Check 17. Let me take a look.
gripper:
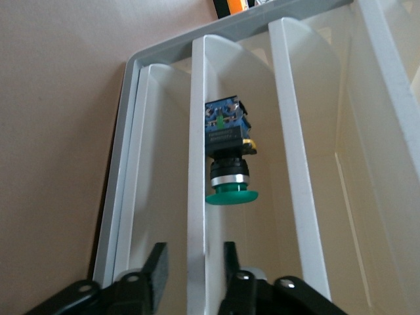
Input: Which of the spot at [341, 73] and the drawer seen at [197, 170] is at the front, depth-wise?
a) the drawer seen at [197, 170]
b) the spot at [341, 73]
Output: a)
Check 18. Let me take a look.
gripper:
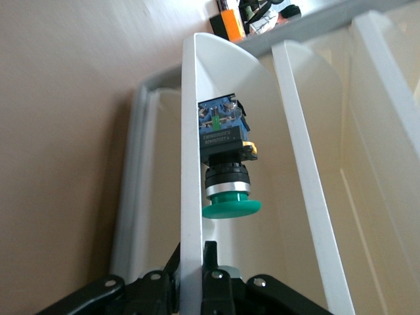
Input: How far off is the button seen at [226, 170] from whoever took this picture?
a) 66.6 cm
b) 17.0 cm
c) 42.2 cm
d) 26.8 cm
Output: b)
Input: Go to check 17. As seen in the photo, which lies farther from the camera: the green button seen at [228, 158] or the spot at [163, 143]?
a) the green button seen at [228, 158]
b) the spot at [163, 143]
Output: b)
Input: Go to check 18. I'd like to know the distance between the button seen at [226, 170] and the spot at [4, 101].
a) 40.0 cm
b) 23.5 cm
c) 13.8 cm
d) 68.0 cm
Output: c)
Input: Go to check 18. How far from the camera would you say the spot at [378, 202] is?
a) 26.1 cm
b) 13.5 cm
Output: a)
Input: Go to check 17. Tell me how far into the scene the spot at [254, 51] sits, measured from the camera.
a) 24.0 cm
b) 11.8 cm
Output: a)
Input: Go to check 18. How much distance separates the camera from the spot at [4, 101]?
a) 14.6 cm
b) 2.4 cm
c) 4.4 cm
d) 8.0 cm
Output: a)
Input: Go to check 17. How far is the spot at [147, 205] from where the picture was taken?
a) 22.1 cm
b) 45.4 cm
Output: a)
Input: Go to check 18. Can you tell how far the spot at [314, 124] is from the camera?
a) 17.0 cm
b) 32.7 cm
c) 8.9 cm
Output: b)
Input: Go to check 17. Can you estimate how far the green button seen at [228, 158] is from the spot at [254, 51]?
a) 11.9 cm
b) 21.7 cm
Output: a)
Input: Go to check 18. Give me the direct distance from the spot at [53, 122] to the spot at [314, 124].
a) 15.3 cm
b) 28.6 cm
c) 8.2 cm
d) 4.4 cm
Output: b)
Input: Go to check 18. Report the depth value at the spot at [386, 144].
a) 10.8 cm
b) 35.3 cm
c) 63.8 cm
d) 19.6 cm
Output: d)
